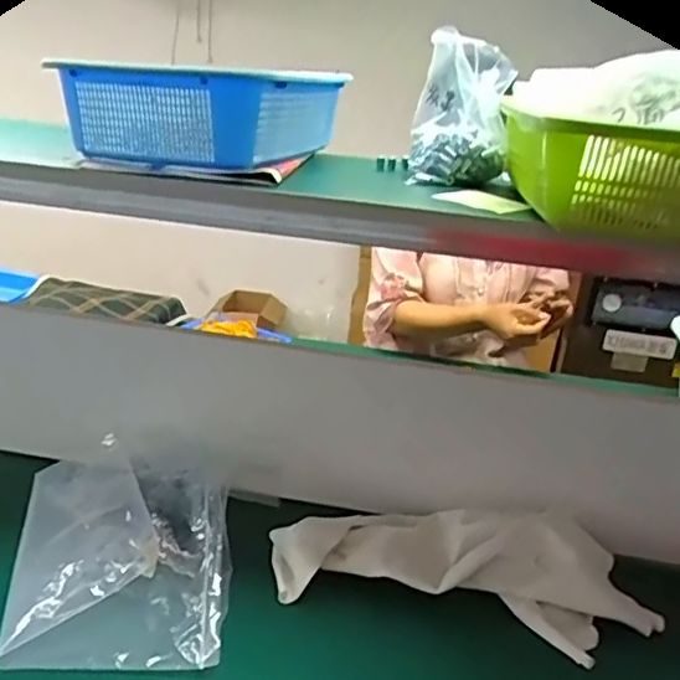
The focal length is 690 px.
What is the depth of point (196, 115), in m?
0.684
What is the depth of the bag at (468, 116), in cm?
73.8
